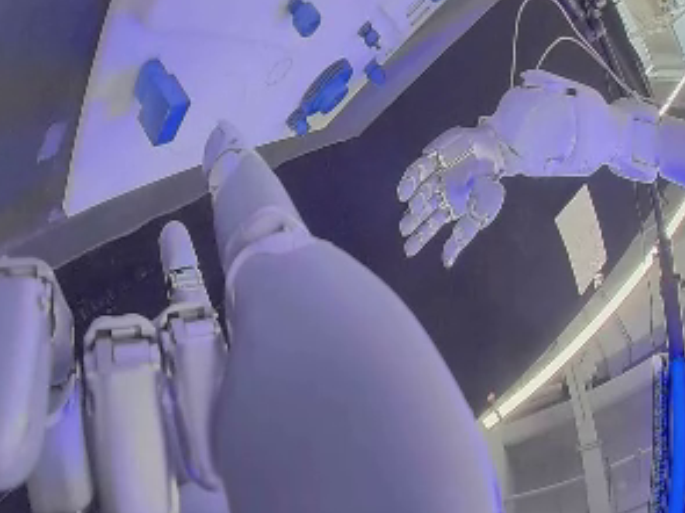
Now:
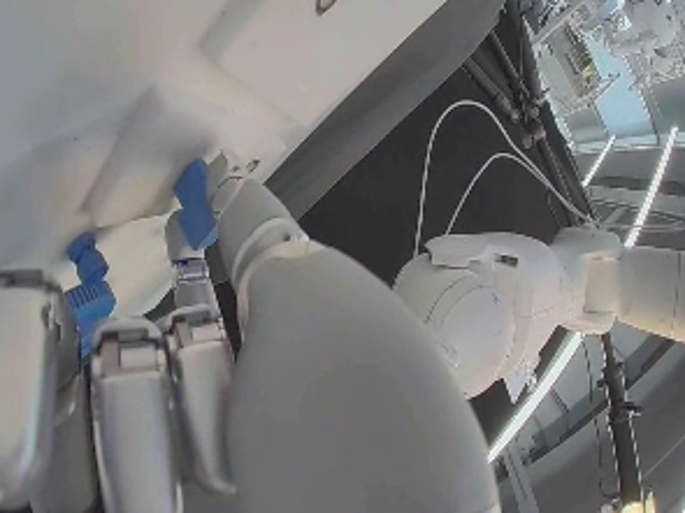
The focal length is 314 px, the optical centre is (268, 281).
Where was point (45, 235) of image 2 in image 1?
[366, 4]
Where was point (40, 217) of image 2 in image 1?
out of view
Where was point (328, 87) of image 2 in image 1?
out of view
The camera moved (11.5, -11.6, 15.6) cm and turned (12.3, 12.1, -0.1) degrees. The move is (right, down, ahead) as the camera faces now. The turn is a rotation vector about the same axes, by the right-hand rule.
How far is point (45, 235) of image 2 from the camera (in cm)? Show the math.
Match in image 1: (366, 4)
Lens distortion: too large to triangulate
Depth by eye ≈ 10.1 cm
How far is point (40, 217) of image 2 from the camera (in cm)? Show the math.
Match in image 1: out of view, so can't triangulate
Depth by eye ≈ 9.1 cm
